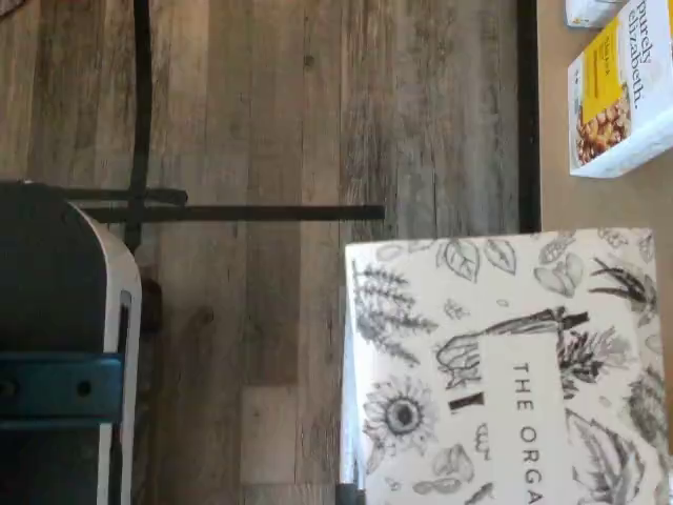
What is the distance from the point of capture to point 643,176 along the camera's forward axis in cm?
73.1

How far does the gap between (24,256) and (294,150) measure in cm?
41.1

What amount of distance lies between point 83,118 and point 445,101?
17.58 inches

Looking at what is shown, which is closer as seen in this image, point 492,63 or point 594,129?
point 594,129

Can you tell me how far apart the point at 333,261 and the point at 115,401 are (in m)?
0.407

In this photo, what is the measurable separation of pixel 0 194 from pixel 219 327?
1.125 feet

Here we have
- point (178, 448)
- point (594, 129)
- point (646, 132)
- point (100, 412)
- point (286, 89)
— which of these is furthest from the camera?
point (286, 89)

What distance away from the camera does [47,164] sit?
2.497ft

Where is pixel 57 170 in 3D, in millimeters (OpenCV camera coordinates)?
(-343, -111, 761)

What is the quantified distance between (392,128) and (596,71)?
244 millimetres

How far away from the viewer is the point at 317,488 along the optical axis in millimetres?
722

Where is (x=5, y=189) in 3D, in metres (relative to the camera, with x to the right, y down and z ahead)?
(-0.232, -0.050, 0.435)

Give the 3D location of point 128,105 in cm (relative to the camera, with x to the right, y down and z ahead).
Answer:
(-26.5, -19.3, 78.0)

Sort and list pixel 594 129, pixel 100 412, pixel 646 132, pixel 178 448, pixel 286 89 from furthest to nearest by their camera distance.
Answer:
pixel 286 89 → pixel 178 448 → pixel 594 129 → pixel 646 132 → pixel 100 412

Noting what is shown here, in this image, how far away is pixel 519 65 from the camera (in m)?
0.819

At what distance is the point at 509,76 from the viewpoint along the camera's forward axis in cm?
81.9

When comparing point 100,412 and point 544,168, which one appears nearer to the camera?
point 100,412

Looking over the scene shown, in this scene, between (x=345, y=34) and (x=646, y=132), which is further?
(x=345, y=34)

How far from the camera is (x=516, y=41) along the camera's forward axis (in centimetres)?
82.7

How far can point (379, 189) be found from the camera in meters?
0.784

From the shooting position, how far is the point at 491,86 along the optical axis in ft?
2.675

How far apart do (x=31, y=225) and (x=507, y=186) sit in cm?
55.8

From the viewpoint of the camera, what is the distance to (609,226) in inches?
28.32
